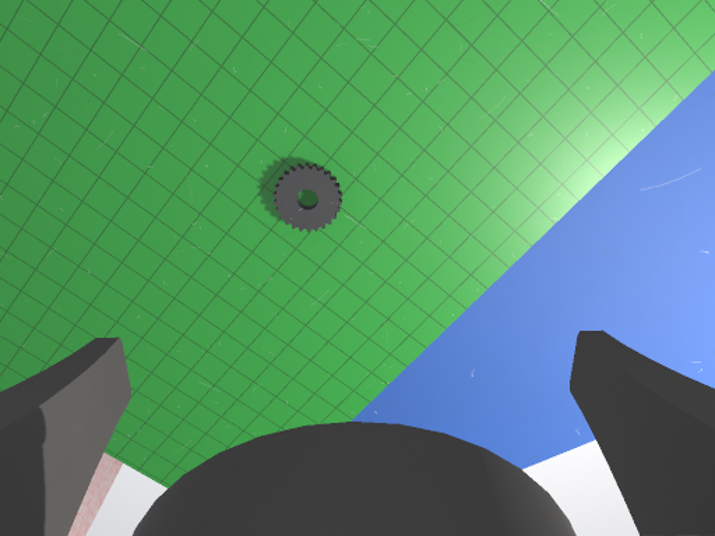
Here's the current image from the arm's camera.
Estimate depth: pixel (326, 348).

15.5 inches

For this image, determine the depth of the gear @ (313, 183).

13.2 inches

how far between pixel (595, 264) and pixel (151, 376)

12.7 inches

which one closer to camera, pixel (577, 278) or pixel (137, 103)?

pixel (137, 103)

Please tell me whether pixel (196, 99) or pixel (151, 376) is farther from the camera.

pixel (151, 376)

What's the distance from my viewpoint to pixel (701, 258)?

14.6 inches

